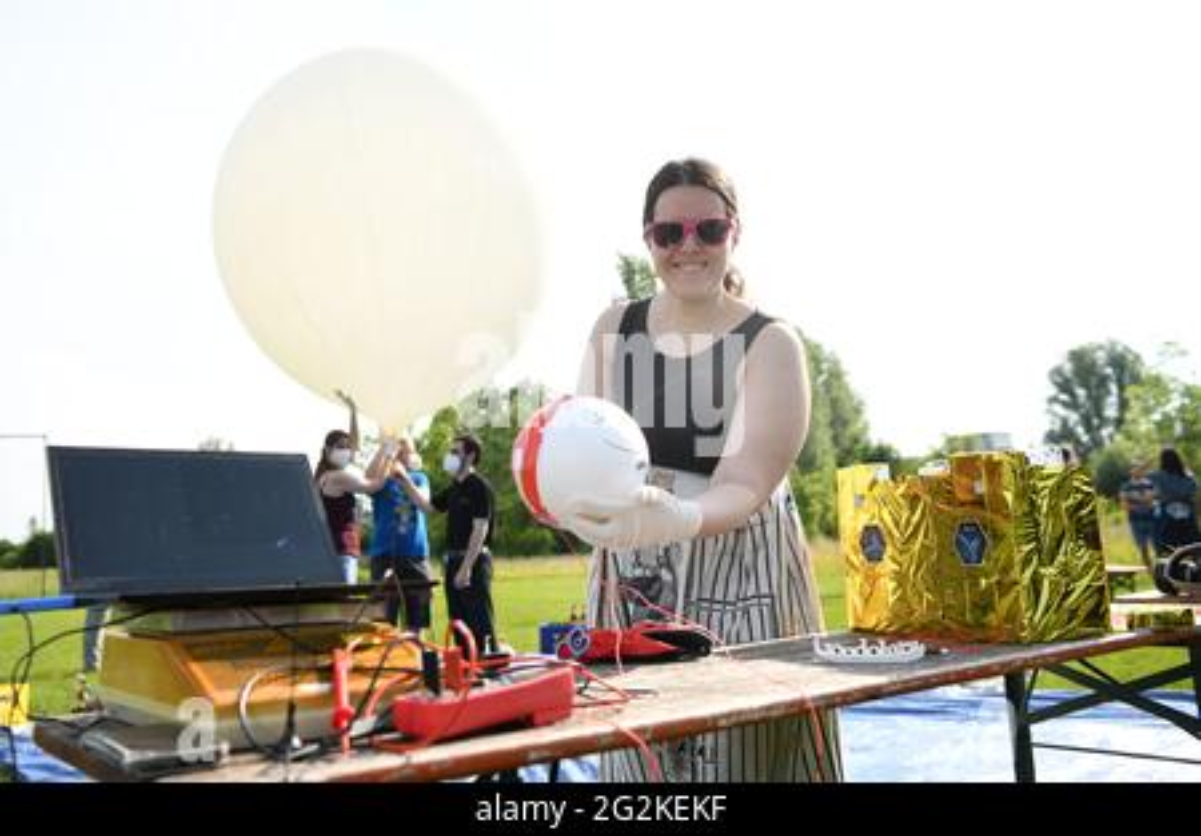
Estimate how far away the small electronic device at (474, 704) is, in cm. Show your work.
Edges: (393, 725), (576, 690)
True size ~ 20.8 cm
Apparent size = sqrt((576 - 393)**2 + (725 - 690)**2) = 186 px
Focal length ~ 1000 px
Distance from the camera = focal length * true size / apparent size = 1000 * 20.8 / 186 = 111.8 cm
